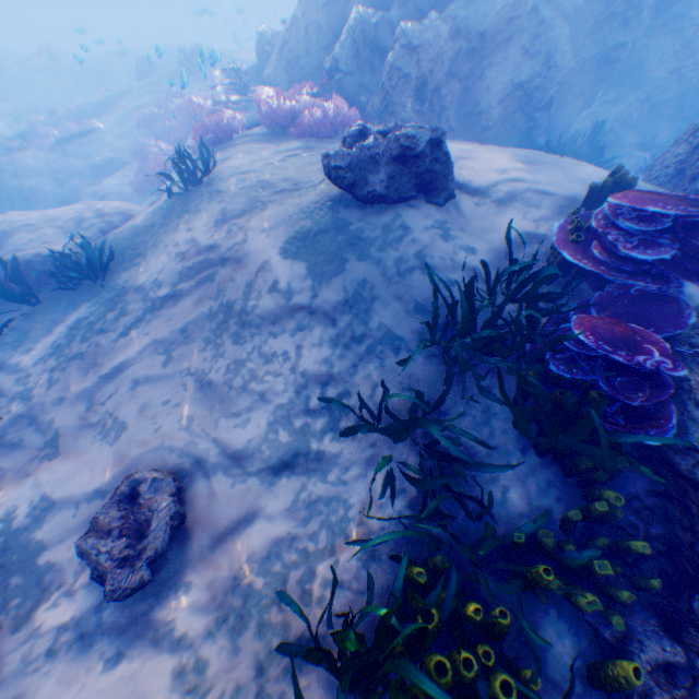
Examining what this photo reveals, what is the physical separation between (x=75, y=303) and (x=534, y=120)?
43.4ft

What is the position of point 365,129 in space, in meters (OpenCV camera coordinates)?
(0.26, -3.60, 5.71)

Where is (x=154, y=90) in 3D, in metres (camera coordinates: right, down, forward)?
(-11.55, -15.37, 20.70)

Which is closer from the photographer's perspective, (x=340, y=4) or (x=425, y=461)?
(x=425, y=461)

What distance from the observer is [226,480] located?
4.07 m

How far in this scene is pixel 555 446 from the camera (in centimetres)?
362

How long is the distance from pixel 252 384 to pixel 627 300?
480 cm

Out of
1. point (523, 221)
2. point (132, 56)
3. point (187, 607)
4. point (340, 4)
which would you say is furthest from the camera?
point (132, 56)

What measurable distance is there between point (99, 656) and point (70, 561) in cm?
117

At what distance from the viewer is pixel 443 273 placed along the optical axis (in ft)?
16.6

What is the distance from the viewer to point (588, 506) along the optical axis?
3.35 metres

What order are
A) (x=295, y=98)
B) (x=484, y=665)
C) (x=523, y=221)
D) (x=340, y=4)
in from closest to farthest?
(x=484, y=665) < (x=523, y=221) < (x=295, y=98) < (x=340, y=4)

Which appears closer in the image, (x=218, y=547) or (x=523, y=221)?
(x=218, y=547)

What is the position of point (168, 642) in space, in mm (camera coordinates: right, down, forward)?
(-1580, 2563, 3055)

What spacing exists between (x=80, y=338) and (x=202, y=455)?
3.46 meters

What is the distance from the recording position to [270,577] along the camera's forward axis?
3.38m

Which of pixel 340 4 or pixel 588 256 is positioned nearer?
pixel 588 256

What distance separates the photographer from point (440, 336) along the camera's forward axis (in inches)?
159

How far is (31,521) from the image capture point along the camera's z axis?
4191mm

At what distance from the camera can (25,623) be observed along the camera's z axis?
3467 mm

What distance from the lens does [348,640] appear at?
236 centimetres

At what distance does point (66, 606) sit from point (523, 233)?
744 centimetres

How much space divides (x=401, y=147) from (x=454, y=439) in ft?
13.7
